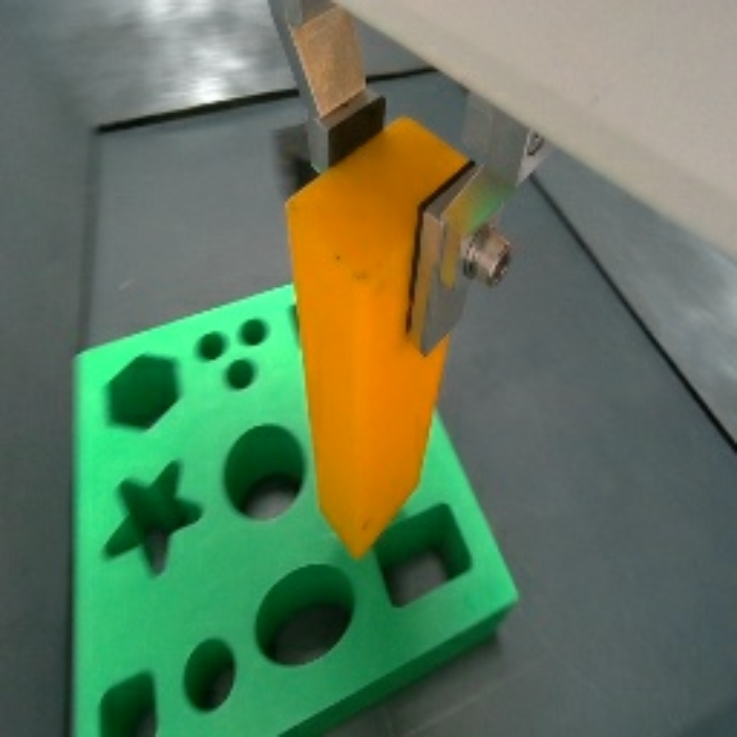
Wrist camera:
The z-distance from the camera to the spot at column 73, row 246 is 17.1 inches.
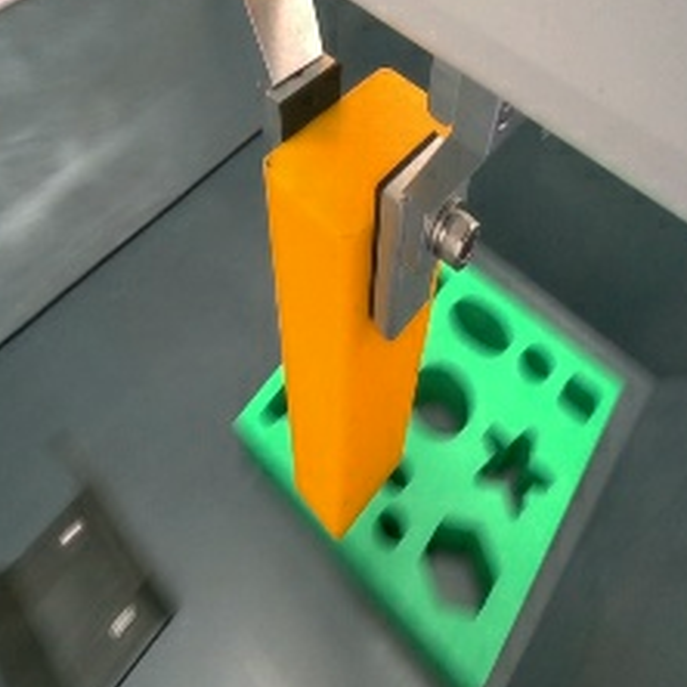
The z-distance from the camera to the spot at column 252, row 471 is 16.7 inches.
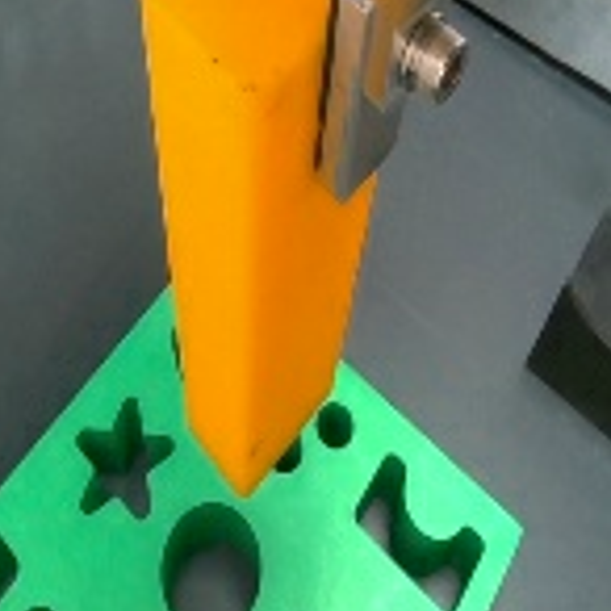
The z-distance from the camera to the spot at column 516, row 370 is 18.4 inches.
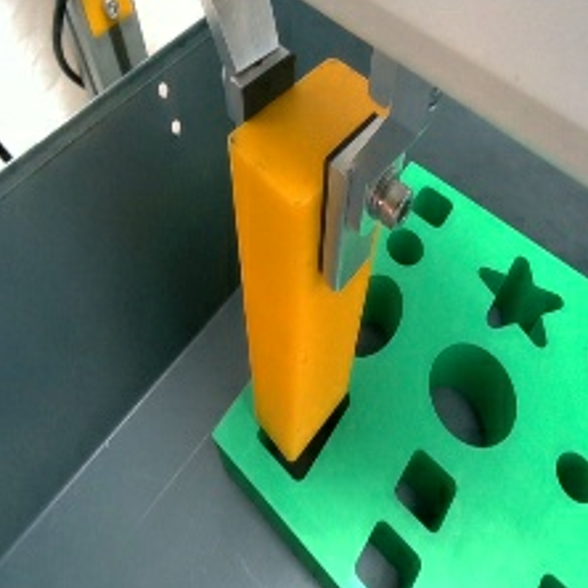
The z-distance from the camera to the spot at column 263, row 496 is 9.1 inches.
